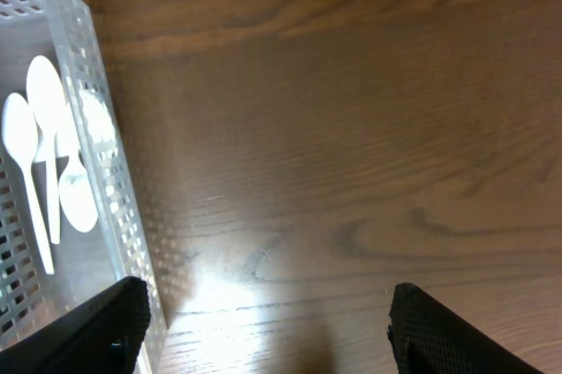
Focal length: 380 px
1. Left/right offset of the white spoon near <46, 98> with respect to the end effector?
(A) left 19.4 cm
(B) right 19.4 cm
A
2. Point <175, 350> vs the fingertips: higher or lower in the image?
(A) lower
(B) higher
A
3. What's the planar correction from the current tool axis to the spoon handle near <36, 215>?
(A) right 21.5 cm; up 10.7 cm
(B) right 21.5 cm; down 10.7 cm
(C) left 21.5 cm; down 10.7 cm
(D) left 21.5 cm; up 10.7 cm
C
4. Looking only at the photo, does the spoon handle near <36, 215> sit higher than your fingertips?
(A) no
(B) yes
B
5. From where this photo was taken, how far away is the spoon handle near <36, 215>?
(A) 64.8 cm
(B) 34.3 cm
B
